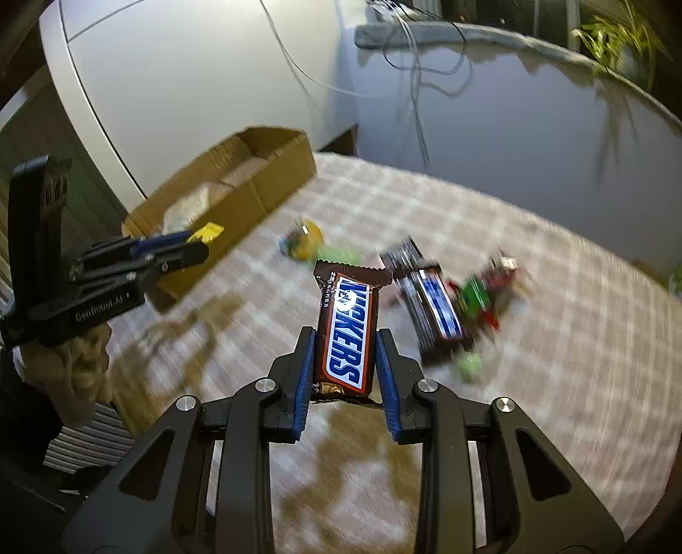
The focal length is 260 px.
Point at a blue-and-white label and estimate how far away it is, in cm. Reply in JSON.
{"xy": [344, 364], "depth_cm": 10.0}
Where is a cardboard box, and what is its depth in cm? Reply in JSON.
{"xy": [254, 187], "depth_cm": 26.5}
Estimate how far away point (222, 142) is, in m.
0.36
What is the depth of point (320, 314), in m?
0.11
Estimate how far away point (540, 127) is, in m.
0.40
